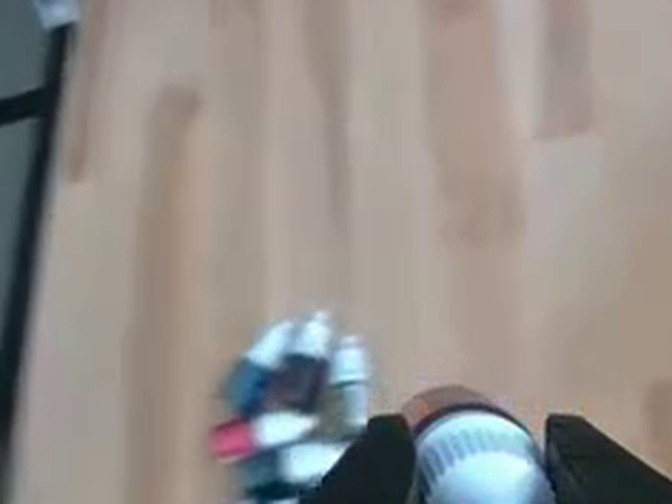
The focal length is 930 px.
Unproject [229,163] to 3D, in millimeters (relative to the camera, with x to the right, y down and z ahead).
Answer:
(-57, -48, 517)

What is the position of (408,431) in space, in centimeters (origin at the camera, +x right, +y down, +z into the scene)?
(0.8, 2.0, 10.0)

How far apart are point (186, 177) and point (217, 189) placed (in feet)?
0.078

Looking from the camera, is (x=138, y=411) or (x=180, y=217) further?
(x=180, y=217)

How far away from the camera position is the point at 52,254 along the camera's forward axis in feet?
1.762

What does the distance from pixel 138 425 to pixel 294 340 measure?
9.4cm

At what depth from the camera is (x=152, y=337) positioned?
1.586 feet

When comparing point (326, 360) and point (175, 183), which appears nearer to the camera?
point (326, 360)

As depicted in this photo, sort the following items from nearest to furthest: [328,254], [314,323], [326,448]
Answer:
[326,448], [314,323], [328,254]

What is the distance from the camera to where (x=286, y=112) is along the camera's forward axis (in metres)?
0.519

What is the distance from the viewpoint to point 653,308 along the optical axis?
388 mm

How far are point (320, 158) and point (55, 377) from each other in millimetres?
181

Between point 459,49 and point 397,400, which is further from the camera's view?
point 459,49

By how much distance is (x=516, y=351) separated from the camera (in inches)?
15.89

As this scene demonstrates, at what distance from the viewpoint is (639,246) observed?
40.4 centimetres

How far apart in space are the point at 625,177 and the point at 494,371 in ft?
0.360

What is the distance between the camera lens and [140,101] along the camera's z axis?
56.6 centimetres

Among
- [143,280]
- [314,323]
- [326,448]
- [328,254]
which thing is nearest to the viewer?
[326,448]

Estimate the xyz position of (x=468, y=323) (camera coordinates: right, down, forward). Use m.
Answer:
(0.061, 0.033, 0.419)

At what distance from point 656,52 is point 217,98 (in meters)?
0.244

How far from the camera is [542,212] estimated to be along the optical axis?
16.92 inches

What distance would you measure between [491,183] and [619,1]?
0.119 m

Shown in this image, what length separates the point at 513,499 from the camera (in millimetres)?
90
